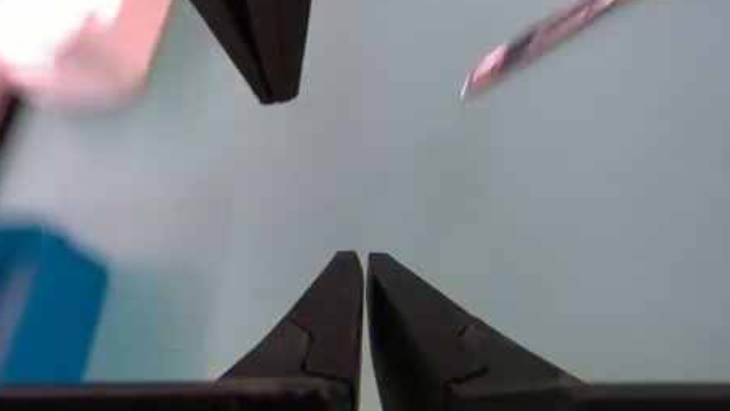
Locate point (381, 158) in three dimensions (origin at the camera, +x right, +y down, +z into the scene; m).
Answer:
(0.009, -0.031, 0.337)

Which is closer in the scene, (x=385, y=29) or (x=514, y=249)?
(x=514, y=249)

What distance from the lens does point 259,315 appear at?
32.0 centimetres

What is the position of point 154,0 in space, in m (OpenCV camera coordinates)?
(-0.190, -0.184, 0.444)

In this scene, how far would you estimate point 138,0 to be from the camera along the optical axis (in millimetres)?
423

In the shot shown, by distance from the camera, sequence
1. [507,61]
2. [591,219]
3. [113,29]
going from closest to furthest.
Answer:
[591,219] < [507,61] < [113,29]

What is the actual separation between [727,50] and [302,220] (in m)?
0.260

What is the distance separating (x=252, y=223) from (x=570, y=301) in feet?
0.643

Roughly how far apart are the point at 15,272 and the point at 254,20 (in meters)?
0.348

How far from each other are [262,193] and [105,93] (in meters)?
0.187

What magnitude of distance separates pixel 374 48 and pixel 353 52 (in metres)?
0.016

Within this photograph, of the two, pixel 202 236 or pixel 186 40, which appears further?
pixel 186 40

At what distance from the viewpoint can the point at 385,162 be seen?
1.096 ft

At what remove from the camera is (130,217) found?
380 mm

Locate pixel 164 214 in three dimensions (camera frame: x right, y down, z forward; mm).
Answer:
(-149, 7, 372)

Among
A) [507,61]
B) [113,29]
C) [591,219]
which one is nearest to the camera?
[591,219]

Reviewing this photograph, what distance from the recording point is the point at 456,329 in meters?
0.073

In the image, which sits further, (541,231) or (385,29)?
(385,29)

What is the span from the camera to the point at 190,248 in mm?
354

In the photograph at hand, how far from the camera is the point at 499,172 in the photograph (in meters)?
0.310

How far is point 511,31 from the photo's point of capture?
343 millimetres

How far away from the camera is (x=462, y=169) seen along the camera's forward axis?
1.043 feet

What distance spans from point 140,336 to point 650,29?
0.372 m
